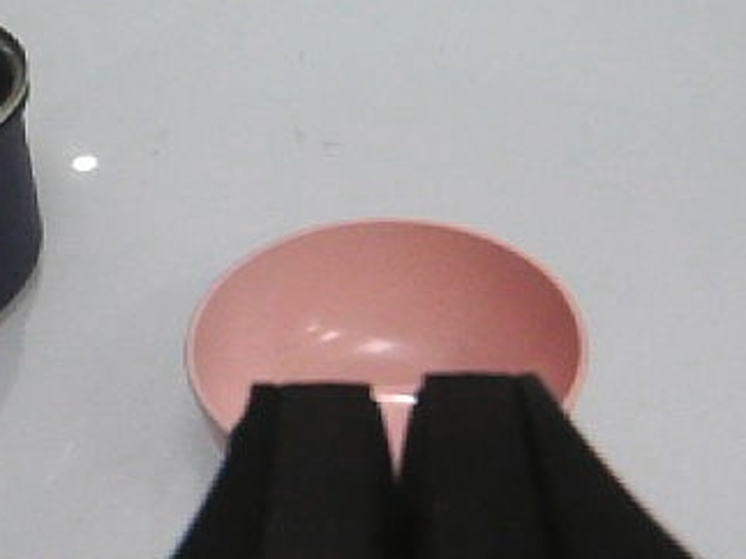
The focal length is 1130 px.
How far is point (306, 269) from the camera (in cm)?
43.0
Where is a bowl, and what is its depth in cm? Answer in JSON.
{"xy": [373, 301], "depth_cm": 43.9}
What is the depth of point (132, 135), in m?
0.611
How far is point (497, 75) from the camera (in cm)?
67.3
